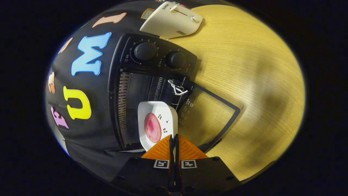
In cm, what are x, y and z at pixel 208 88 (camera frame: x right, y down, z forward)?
(7.3, -3.0, 18.8)

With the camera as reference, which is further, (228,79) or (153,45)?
(228,79)

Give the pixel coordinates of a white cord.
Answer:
(176,88)

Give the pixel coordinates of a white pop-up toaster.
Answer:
(171,20)

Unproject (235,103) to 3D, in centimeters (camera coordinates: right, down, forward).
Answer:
(11.7, 0.9, 14.5)

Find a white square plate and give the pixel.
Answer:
[166, 116]

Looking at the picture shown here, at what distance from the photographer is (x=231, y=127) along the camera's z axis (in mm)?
148

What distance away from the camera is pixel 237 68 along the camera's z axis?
13.5cm

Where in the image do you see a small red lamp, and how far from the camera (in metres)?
[189,65], 0.179 metres

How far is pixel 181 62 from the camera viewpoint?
15.5cm

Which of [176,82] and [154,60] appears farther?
[176,82]

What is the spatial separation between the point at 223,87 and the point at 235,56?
8.7 centimetres

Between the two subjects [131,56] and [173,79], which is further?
[173,79]

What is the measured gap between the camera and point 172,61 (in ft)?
0.467

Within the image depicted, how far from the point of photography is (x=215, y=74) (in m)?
0.173

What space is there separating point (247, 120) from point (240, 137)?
0.045 meters

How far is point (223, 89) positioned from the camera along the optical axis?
163mm

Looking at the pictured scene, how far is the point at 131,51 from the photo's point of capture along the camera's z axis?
0.332 feet

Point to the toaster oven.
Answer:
(130, 89)

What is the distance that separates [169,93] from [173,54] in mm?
103

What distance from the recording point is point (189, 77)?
20.1cm

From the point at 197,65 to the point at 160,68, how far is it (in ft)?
0.349

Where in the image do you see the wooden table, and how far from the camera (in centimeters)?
[244, 68], 12.2 centimeters
